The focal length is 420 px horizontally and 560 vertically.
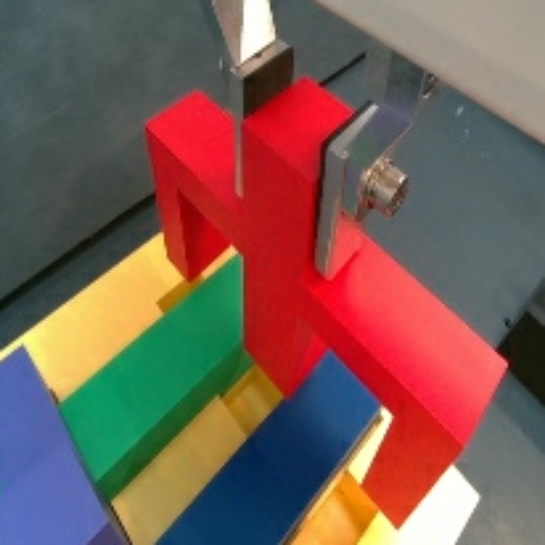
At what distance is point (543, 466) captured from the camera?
0.954ft

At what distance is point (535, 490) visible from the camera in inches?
11.10

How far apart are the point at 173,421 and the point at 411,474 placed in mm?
124

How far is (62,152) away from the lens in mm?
328

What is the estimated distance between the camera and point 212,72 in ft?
1.311

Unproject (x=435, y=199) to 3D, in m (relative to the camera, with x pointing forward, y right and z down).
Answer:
(0.412, 0.161, -0.054)

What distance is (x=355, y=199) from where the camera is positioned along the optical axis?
11.1 cm

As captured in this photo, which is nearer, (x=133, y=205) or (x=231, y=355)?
(x=231, y=355)

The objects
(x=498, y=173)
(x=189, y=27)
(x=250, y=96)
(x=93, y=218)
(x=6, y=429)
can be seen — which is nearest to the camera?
(x=250, y=96)

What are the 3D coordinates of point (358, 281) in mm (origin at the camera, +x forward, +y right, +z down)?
(143, 30, 2)

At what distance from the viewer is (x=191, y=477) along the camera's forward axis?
21.5cm

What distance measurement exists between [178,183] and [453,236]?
0.297 meters

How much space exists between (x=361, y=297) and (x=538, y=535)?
231 mm

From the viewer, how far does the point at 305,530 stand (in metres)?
0.208

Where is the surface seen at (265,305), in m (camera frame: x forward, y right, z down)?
(0.170, -0.003, 0.010)

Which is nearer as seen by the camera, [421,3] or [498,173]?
[421,3]

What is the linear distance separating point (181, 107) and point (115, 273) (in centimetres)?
11.8

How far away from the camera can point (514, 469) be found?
288mm

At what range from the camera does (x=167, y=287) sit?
0.887 feet

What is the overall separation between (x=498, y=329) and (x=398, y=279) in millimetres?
250

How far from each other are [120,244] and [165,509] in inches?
7.74

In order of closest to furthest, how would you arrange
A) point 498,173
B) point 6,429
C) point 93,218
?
1. point 6,429
2. point 93,218
3. point 498,173

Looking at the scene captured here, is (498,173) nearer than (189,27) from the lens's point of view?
No
